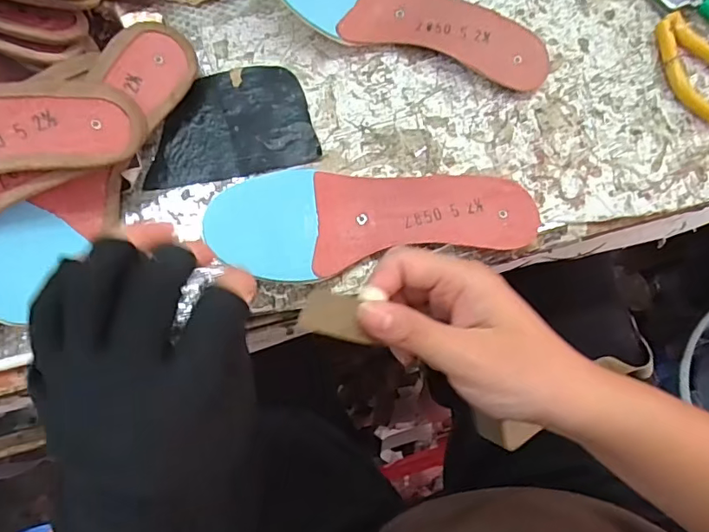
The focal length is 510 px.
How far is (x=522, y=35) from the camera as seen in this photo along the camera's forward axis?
1.181ft

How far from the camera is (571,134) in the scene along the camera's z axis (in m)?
0.352

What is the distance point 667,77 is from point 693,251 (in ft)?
2.649

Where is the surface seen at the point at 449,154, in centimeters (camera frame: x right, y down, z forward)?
(6.4, -7.5, 34.7)

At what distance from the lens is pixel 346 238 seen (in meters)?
0.325

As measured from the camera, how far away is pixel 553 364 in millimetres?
258

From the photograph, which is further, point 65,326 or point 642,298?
point 642,298

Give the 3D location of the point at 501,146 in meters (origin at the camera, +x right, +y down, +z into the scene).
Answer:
(0.100, -0.081, 0.349)

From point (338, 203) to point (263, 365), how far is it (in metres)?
0.140

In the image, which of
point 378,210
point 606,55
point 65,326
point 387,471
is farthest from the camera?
point 387,471

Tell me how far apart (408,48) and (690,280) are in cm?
97.8

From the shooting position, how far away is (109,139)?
0.303 meters

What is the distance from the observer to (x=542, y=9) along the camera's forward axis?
37.7cm

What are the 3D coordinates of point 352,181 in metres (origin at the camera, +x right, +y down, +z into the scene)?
(-0.001, -0.055, 0.333)

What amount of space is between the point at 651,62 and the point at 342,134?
22.9 cm

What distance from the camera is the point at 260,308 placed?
1.044 feet

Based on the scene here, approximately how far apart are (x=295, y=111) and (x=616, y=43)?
0.238 m

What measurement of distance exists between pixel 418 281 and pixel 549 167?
0.147m

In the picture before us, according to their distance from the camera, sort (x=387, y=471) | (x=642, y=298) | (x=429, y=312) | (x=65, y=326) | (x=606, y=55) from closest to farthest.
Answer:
1. (x=65, y=326)
2. (x=429, y=312)
3. (x=606, y=55)
4. (x=387, y=471)
5. (x=642, y=298)

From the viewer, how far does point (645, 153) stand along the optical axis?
350 mm

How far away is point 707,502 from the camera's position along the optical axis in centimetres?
27.4

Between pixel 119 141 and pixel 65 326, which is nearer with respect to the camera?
pixel 65 326

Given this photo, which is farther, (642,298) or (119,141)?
(642,298)
